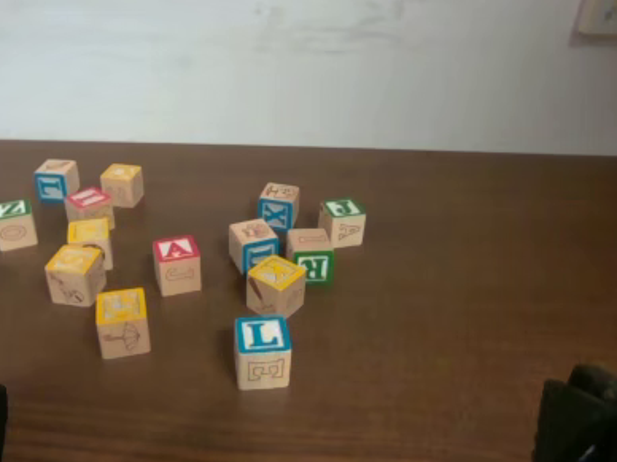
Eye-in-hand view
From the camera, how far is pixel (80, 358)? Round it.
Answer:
31 centimetres
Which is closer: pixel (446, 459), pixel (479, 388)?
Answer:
pixel (446, 459)
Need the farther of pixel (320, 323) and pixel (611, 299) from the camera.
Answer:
pixel (611, 299)
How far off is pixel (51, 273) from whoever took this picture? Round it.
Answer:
34 centimetres
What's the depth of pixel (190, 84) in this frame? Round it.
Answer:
58 centimetres
